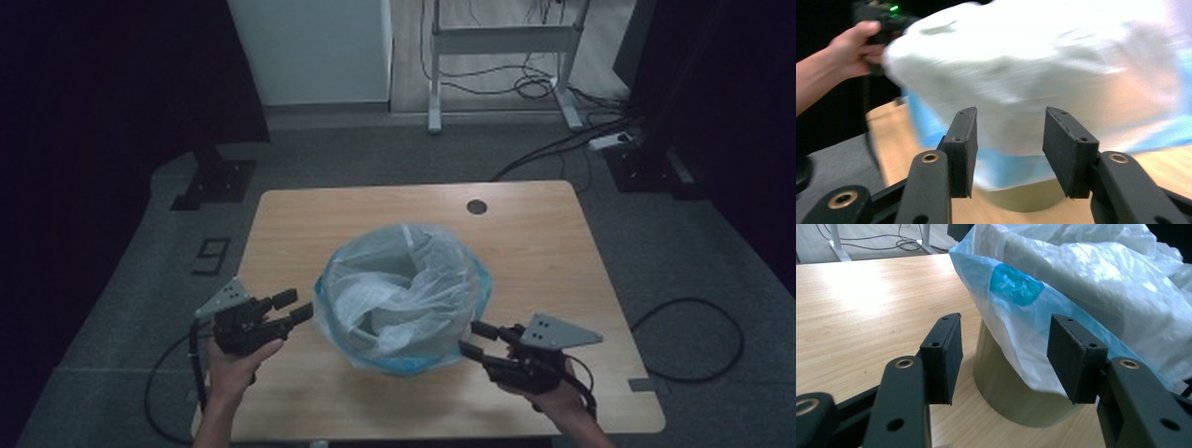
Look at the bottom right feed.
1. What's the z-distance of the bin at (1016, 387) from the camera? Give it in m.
Looking through the camera, the bin at (1016, 387) is about 0.215 m away.
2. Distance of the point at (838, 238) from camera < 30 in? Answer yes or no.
no
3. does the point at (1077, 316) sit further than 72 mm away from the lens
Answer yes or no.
yes
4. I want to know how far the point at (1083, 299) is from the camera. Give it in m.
The point at (1083, 299) has a depth from the camera of 0.128 m.
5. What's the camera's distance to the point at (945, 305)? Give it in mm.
The point at (945, 305) sits 398 mm from the camera.
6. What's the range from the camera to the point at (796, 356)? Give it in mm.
Along the camera's viewing axis, the point at (796, 356) is 244 mm out.
